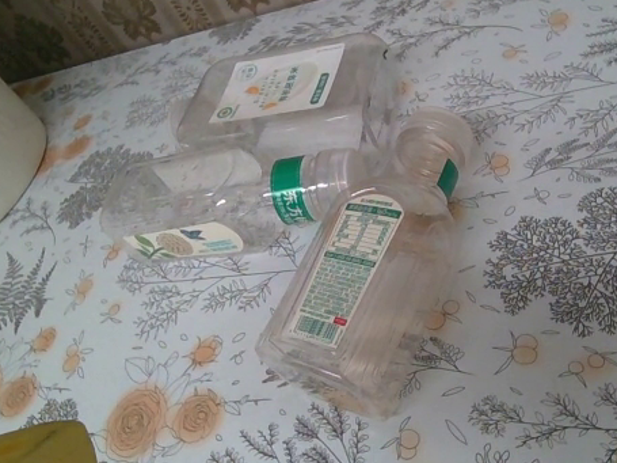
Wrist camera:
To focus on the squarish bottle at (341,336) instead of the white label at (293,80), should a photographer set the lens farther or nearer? Nearer.
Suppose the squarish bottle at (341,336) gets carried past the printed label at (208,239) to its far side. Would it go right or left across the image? Left.
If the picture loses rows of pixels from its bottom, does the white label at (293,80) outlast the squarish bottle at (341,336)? Yes.
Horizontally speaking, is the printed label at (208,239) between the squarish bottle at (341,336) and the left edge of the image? Yes.
